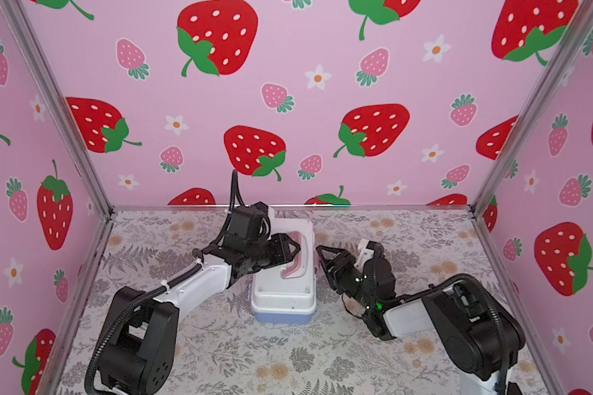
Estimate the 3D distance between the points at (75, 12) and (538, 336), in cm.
134.1
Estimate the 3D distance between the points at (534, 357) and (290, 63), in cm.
91.4
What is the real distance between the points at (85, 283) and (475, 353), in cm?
99.5
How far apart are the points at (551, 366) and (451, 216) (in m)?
0.487
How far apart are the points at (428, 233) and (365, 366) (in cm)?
48.7
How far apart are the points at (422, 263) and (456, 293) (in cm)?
49.8
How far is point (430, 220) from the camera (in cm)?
121.4
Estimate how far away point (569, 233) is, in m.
0.893
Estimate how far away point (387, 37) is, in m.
0.882
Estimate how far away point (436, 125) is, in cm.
106.9
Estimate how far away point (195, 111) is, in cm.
102.3
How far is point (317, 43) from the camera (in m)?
0.897
